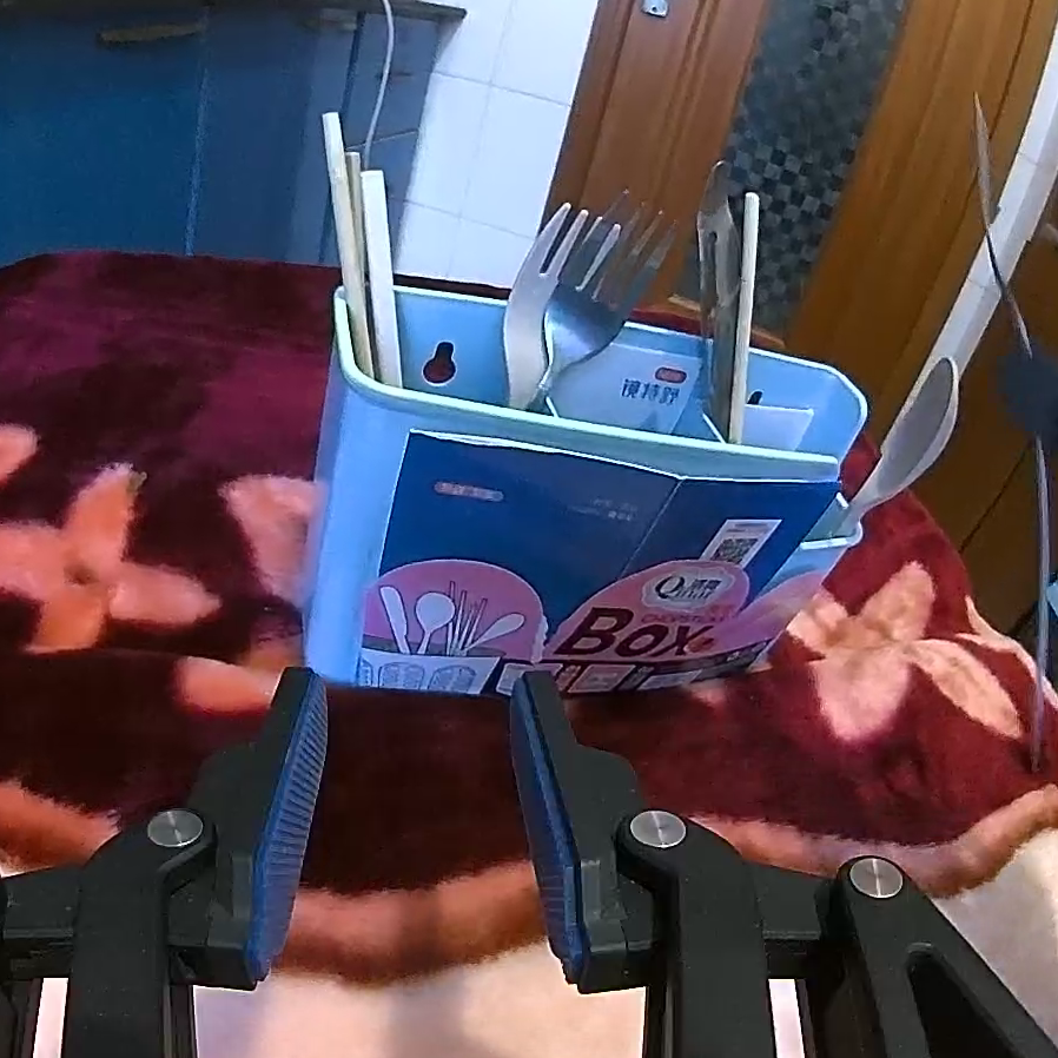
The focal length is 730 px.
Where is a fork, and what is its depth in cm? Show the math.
Position in the image: (594, 293)
Edge pixels: (558, 284), (621, 326)
Apparent size = sqrt((621 - 558)**2 + (326 - 284)**2) = 76 px
Physical size ~ 2.3 cm
Distance from the camera = focal length * physical size / apparent size = 730 * 2.3 / 76 = 22.1 cm
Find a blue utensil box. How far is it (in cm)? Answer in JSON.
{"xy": [601, 543], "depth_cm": 18.2}
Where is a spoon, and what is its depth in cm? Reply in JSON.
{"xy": [921, 427], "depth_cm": 20.1}
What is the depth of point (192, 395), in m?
0.338
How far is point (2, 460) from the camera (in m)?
0.275
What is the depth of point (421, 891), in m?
0.179
